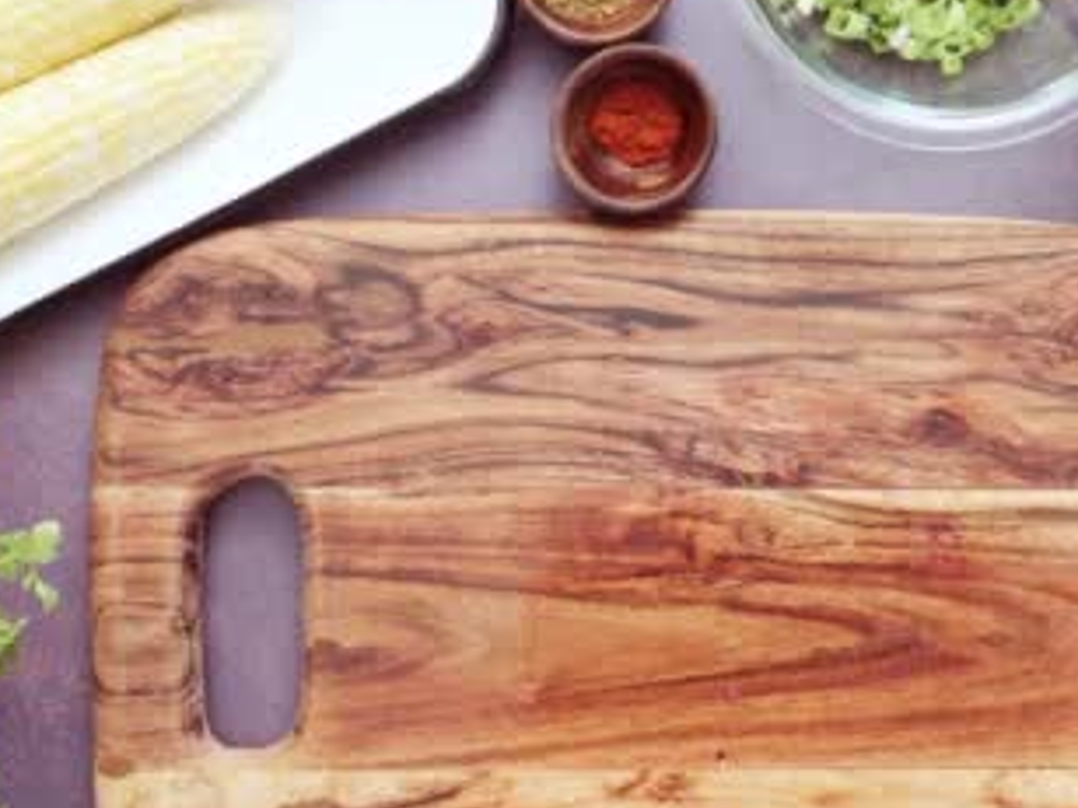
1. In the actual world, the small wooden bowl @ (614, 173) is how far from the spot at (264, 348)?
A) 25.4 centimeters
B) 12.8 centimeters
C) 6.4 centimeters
B)
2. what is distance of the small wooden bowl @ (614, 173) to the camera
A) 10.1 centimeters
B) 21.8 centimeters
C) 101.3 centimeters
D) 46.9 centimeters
C)
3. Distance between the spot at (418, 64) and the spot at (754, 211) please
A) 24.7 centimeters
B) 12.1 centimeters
B)
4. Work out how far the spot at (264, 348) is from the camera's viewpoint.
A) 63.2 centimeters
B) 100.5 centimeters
B)
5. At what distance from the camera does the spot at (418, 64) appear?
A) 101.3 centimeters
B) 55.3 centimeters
A)
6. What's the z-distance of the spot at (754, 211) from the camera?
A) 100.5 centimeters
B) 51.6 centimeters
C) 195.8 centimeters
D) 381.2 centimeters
A)
